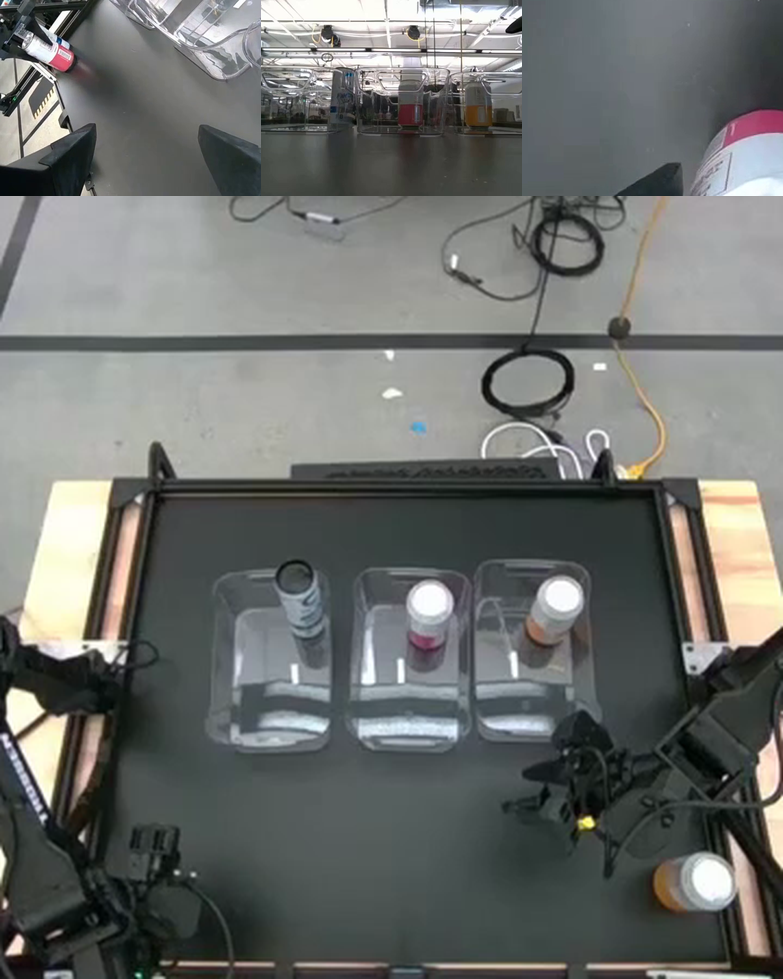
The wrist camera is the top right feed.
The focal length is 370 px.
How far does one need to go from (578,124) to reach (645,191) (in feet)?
0.423

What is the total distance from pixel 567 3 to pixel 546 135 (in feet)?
0.230

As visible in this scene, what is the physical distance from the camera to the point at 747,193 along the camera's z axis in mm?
73

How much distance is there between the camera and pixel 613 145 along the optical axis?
0.678 feet

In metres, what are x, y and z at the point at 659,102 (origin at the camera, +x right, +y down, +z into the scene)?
(0.005, 0.003, 0.197)

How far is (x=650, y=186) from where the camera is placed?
0.289ft

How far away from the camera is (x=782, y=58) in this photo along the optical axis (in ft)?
0.585

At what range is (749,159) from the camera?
0.091m

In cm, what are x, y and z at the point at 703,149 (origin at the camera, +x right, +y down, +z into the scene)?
(2.7, 2.7, 19.5)

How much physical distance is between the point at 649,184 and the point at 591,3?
0.131m

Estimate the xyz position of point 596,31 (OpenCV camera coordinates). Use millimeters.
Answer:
(-26, -34, 200)

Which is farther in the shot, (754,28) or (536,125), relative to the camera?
(536,125)

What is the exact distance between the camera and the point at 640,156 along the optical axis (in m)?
0.204

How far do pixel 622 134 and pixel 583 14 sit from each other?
0.064 meters

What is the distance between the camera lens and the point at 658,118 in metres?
0.198

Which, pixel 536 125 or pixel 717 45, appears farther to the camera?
pixel 536 125

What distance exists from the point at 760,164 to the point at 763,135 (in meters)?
0.028

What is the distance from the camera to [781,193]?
7.0cm

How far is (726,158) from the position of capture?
0.331 feet

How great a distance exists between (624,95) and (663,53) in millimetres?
30

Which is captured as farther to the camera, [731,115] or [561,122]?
[561,122]
